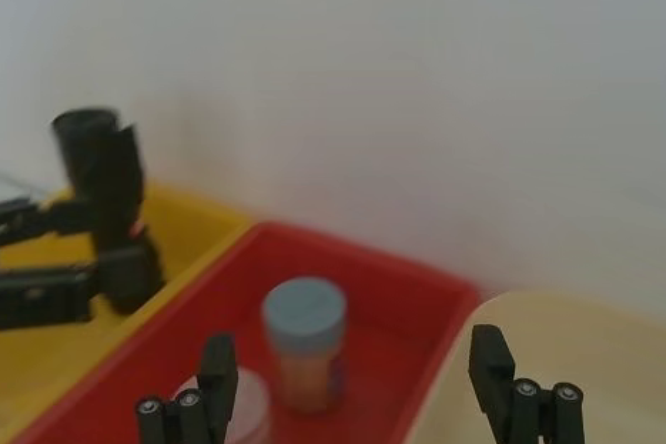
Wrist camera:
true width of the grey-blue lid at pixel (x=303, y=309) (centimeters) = 5.0
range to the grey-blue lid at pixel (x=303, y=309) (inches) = 13.6
